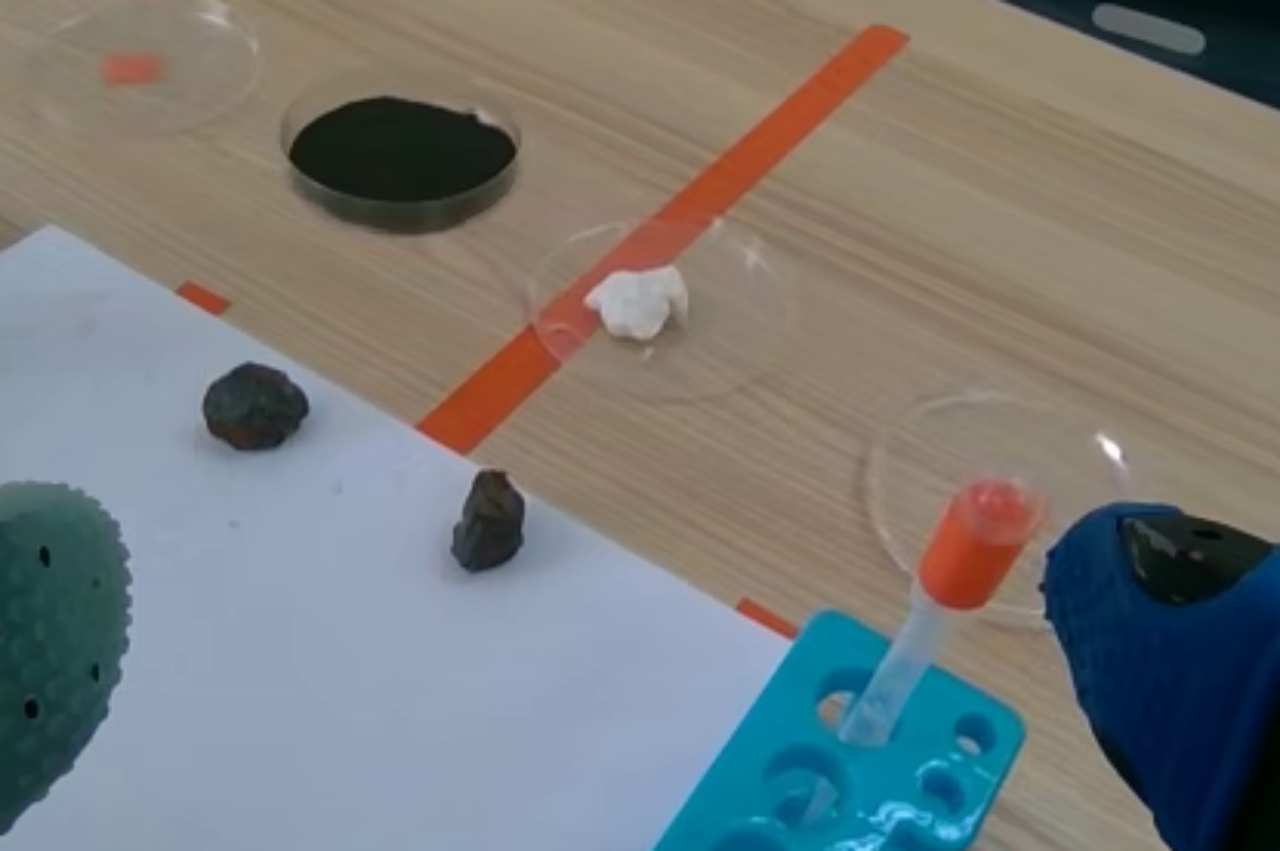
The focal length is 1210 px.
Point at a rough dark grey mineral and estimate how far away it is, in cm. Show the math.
Pixel: (257, 405)
Edges: (221, 376), (284, 440)
Size in the image = √((284 - 221)² + (440 - 376)²) = 90 px
Real size ≈ 2.5 cm
Distance from the camera = focal length × real size / size in the image = 1210 × 2.5 / 90 = 33.6 cm
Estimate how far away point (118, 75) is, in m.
0.46
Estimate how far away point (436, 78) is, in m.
0.48
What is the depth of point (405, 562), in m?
0.34
